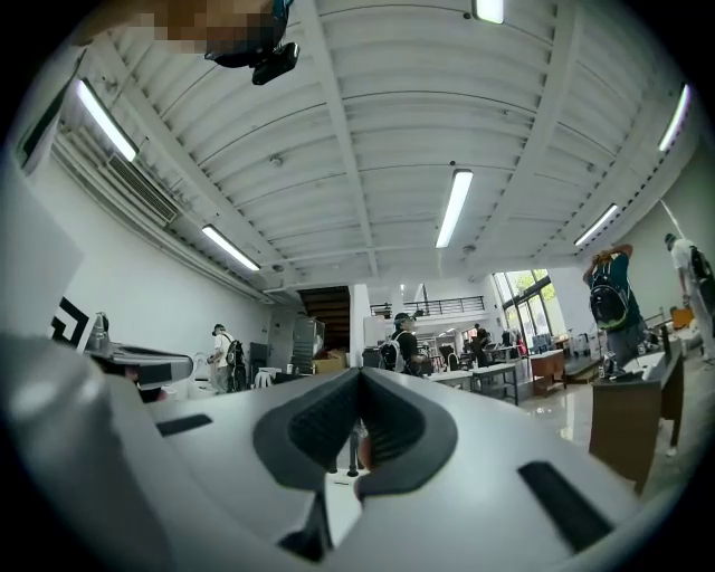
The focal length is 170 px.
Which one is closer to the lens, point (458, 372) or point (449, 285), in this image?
point (458, 372)

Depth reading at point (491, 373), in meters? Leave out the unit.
2.15

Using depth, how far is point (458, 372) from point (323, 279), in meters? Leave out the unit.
3.15

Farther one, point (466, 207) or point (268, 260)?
point (268, 260)

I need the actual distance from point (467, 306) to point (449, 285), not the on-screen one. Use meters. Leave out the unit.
0.89

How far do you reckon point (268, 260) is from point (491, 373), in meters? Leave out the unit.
4.44

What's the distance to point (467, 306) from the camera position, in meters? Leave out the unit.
4.85

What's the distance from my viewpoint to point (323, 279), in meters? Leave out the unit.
3.58

